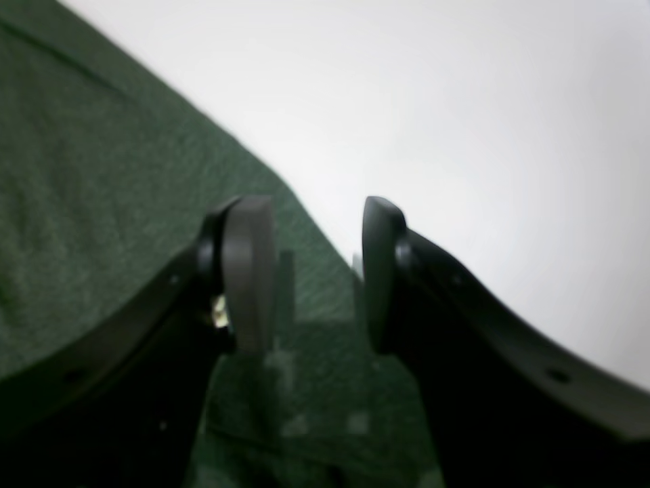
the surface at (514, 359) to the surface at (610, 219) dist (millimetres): 206
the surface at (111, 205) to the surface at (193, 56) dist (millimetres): 93
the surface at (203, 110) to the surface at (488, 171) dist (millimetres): 164
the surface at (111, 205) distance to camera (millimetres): 196
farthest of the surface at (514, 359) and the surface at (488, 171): surface at (488, 171)
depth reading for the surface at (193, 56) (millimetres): 207
